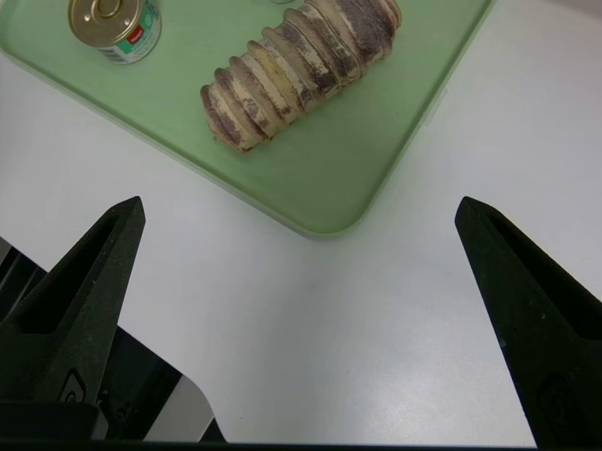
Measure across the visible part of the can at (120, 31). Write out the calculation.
True span ≈ 6.8 cm
Opposite edges: (72, 31), (160, 31)
Apparent span = 160 − 72 = 88 px
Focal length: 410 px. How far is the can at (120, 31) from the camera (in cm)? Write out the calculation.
Distance = focal length × true span / apparent span = 410 × 6.8 / 88 = 31.7 cm
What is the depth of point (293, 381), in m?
0.30
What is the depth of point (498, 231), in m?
0.10
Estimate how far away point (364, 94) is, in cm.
30.1
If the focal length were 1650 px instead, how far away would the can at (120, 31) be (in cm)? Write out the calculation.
Distance = focal length × true span / apparent span = 1650 × 6.8 / 88 = 127.5 cm
